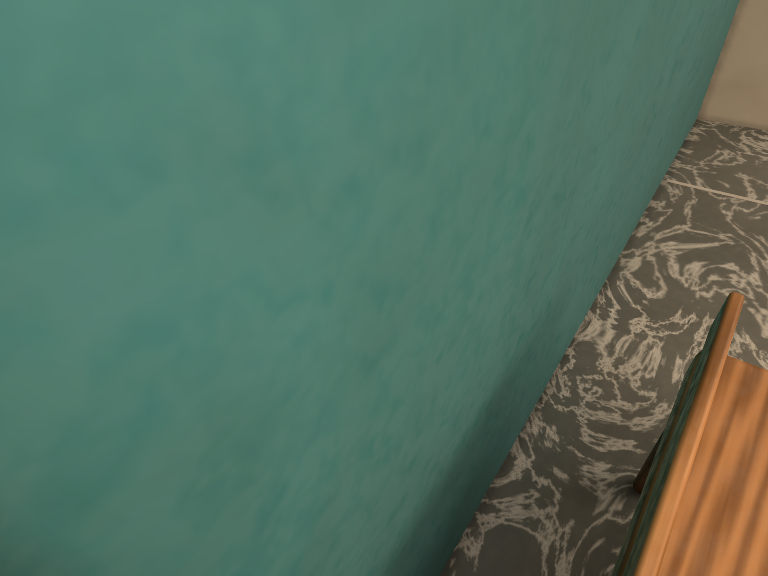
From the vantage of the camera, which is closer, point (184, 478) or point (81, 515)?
point (81, 515)

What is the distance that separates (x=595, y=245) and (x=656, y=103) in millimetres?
518

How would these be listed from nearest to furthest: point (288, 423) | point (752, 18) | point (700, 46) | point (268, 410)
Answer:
point (268, 410) < point (288, 423) < point (700, 46) < point (752, 18)

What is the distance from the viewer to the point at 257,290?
1.296 ft

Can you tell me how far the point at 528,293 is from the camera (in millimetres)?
1151

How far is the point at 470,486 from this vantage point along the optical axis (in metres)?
1.419

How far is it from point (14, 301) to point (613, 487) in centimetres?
182.6

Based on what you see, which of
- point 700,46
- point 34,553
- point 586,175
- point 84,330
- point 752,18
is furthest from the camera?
point 752,18

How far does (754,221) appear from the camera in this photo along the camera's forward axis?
2.478 meters

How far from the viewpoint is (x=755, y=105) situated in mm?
2980

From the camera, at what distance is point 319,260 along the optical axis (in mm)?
448

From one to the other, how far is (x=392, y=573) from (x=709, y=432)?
0.735m

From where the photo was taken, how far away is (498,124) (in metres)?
0.664

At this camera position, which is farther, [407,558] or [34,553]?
[407,558]

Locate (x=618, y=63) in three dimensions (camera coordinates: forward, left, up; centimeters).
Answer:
(106.6, -50.7, 48.5)

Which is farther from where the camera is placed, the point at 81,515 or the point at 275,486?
the point at 275,486

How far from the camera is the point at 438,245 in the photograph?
64.6 cm

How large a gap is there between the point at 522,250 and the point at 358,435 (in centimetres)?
52.3

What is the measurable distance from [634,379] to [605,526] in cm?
60.3

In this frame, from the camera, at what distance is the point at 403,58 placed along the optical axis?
0.442 m

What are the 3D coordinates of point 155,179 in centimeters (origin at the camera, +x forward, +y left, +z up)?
(29.0, 13.4, 6.4)

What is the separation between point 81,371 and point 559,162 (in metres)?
0.905

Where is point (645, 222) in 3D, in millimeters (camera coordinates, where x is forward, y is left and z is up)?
(2561, -1357, 340)
